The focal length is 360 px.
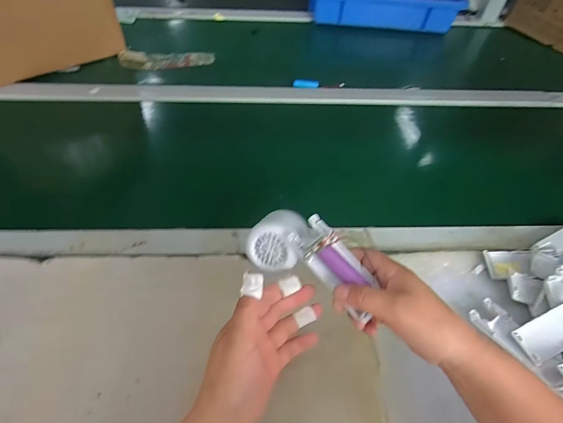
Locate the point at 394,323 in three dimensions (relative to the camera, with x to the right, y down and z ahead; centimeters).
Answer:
(9.1, 9.2, 29.6)

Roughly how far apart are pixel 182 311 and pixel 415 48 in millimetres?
867

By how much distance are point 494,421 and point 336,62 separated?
83.2 cm

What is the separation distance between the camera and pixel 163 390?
381mm

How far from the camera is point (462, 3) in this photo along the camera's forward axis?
33.37 inches

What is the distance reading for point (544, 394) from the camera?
0.891 feet

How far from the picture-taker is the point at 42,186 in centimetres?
85.5

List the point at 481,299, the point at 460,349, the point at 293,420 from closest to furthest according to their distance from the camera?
the point at 460,349, the point at 293,420, the point at 481,299

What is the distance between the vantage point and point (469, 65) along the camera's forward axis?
3.377 feet

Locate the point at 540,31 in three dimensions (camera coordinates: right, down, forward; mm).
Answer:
(624, -434, 886)

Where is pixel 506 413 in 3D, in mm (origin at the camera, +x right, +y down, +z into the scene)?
(171, 153, 278)

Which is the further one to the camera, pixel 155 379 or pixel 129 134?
pixel 129 134

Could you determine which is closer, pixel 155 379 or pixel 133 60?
pixel 155 379

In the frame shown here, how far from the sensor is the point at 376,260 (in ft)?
1.097

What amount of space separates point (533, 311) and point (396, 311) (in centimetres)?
25.7

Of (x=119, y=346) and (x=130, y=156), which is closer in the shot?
(x=119, y=346)

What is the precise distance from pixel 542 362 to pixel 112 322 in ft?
1.566

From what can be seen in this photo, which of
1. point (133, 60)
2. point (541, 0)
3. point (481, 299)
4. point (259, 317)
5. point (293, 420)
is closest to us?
point (259, 317)

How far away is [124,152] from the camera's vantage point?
0.936m

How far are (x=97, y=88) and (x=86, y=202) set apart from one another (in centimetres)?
35.7

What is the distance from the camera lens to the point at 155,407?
37.3 centimetres

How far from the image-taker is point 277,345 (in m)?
0.339

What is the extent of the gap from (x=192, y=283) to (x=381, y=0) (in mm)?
777
